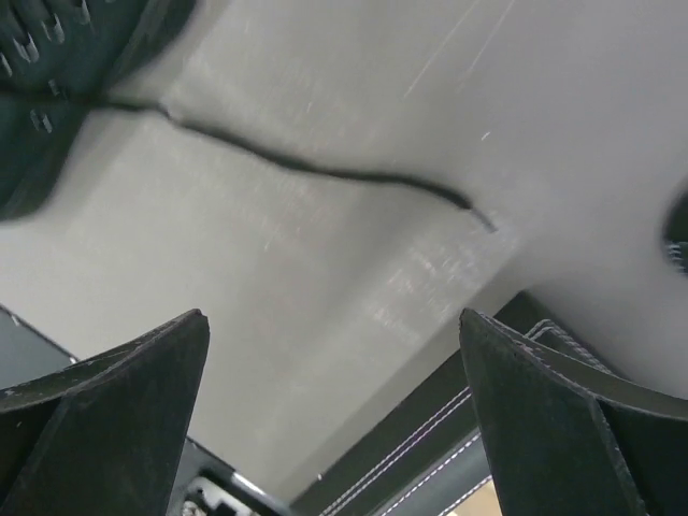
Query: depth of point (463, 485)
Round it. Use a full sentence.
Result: Looking through the camera, point (463, 485) is about 8 inches away.
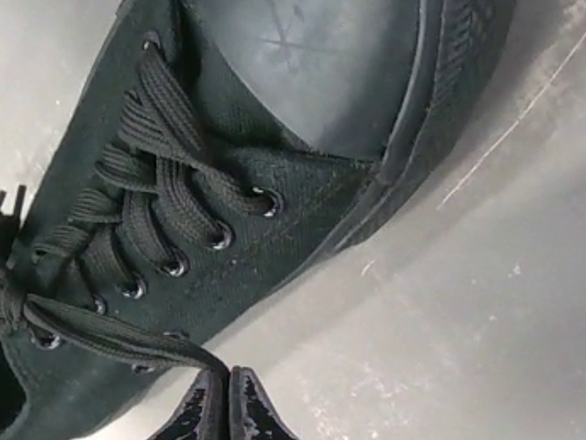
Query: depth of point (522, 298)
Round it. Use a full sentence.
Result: Looking through the camera, point (522, 298) is about 7 inches away.
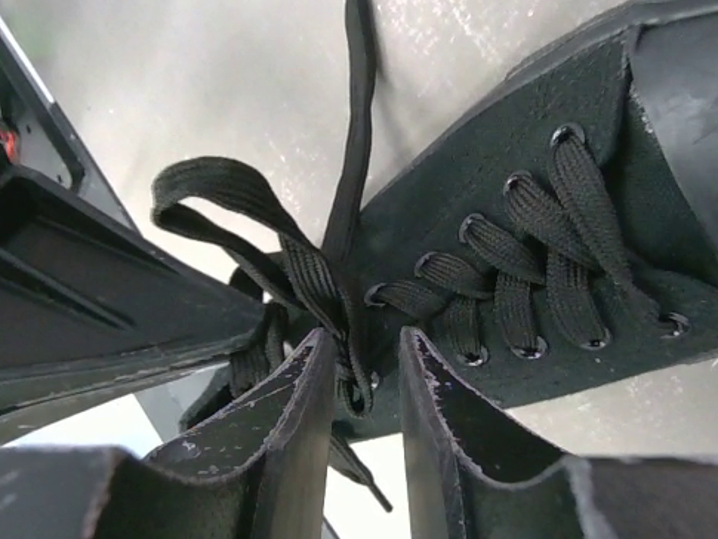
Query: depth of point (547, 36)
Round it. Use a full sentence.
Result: Looking through the camera, point (547, 36) is about 6 inches away.
